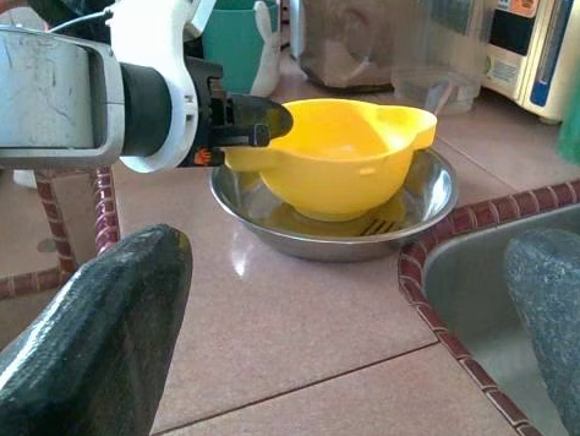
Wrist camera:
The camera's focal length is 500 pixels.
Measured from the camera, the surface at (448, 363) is 231 millimeters away.
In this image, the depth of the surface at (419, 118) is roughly 341 millimeters.
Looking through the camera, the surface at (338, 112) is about 373 millimeters away.
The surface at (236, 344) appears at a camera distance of 245 millimeters.
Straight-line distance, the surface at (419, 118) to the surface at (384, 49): 196 millimeters.
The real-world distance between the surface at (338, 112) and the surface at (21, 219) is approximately 366 millimeters.
